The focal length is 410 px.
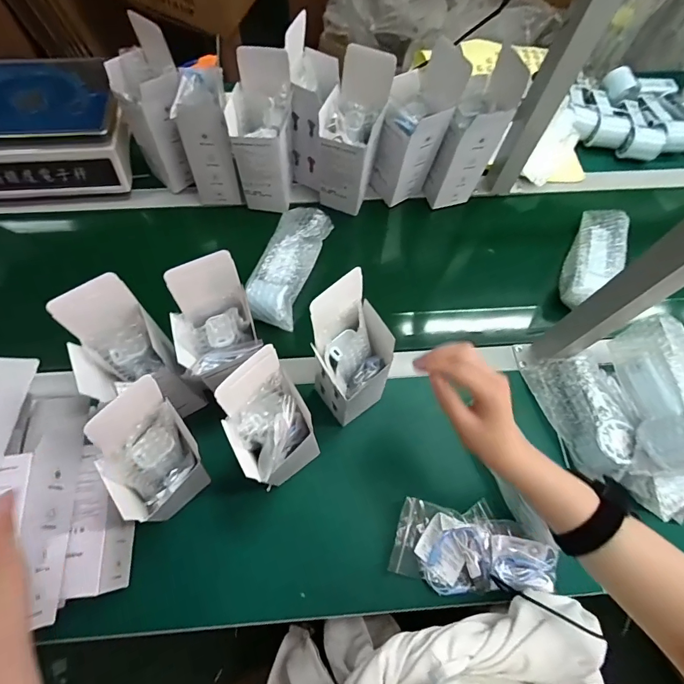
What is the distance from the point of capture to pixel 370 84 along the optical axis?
1.851ft

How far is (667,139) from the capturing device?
0.772 metres

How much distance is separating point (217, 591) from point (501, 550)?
35.9 centimetres

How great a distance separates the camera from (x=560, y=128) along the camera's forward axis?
0.742 m

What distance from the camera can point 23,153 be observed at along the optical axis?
0.637 m

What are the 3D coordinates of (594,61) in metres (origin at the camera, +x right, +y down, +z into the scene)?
(0.516, -0.578, 0.867)

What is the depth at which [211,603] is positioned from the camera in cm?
49.1

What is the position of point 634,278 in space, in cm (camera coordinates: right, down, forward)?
(32.0, -7.0, 46.4)

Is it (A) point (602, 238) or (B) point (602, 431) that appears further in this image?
(A) point (602, 238)

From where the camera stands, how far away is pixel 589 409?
1.854 ft

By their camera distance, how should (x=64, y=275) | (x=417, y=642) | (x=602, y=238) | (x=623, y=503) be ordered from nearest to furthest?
(x=623, y=503) → (x=417, y=642) → (x=602, y=238) → (x=64, y=275)

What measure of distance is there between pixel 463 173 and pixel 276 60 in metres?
0.335

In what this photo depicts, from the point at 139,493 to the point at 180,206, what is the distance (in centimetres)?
52.6

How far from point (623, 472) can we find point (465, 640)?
0.944 feet

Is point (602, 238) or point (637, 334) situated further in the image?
point (602, 238)

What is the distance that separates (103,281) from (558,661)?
0.557 metres

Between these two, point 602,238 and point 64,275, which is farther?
point 64,275

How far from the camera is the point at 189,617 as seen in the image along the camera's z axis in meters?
0.480

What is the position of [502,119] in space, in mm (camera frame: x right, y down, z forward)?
(227, -317, 594)

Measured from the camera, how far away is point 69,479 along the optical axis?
0.445 metres

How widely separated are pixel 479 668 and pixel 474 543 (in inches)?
5.82

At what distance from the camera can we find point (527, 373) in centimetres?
62.6

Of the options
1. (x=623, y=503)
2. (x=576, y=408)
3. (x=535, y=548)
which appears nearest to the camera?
(x=623, y=503)
